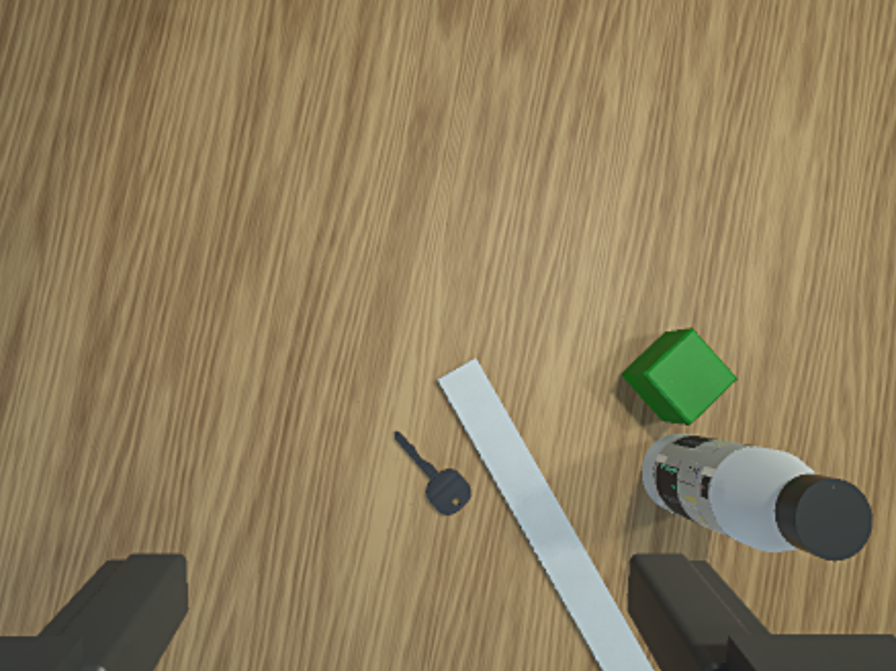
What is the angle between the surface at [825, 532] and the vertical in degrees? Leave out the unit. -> 90
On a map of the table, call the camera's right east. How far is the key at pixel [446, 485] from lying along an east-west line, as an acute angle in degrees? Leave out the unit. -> 49
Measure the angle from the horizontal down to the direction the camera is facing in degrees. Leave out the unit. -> 82
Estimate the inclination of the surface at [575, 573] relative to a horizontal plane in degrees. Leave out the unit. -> 0
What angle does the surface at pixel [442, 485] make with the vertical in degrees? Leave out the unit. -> 89
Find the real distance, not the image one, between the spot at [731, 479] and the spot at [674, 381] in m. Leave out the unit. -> 0.07
